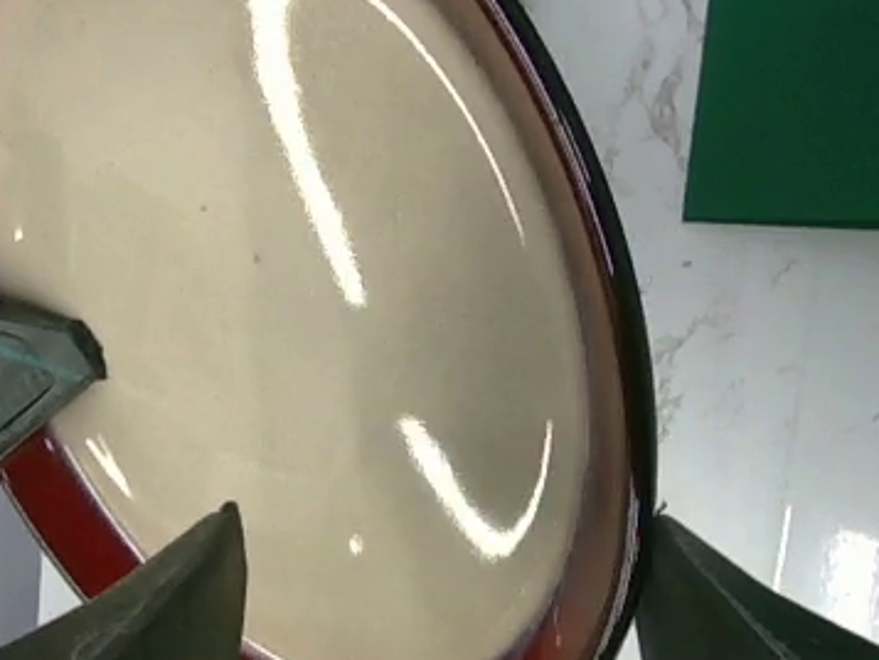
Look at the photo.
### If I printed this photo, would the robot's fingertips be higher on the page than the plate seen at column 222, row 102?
no

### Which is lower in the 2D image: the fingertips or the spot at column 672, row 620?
the spot at column 672, row 620

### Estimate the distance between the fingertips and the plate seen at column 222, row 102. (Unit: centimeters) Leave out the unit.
9.0

